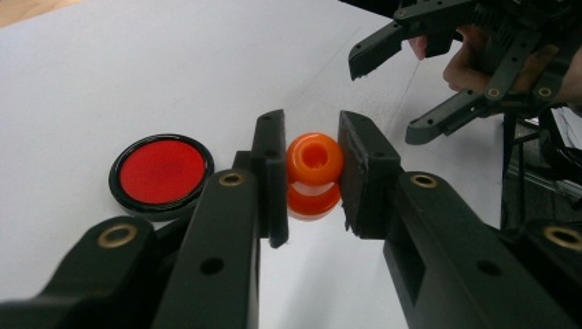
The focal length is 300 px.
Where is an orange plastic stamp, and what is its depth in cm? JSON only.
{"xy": [313, 151], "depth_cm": 10.7}
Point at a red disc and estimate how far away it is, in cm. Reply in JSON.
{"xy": [164, 166], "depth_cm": 20.9}
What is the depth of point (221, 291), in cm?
4.8
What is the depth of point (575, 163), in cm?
65.6
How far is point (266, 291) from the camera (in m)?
0.18
